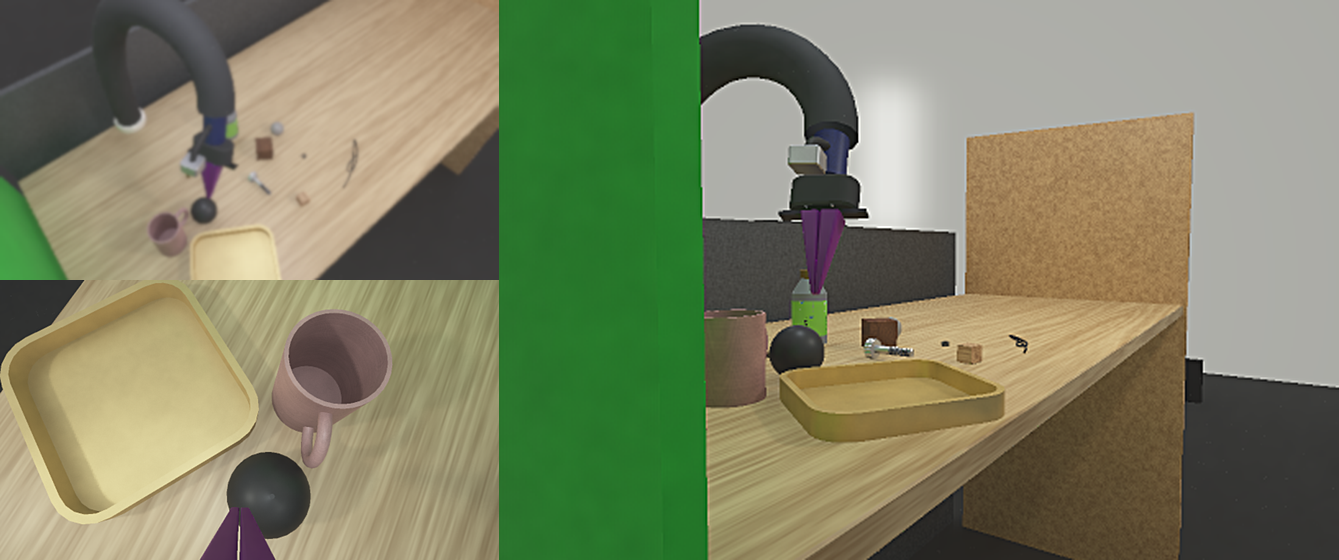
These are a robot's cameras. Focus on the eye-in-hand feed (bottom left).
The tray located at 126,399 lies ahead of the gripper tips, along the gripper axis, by 0.132m.
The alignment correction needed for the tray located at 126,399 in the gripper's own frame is 0.114m left and 0.046m up.
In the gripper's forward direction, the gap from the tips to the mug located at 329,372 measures 0.139m.
